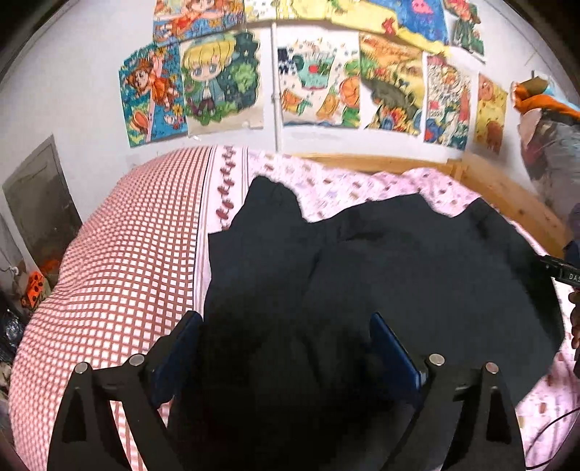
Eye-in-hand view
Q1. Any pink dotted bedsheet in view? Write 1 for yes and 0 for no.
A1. 1

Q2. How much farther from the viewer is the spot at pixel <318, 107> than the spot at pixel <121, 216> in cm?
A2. 38.3

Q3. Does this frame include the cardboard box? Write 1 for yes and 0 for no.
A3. 0

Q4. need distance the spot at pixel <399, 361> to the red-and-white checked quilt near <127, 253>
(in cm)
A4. 25.0

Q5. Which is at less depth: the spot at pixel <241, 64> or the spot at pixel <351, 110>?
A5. spot at pixel <241, 64>

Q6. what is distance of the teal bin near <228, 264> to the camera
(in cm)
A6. not visible

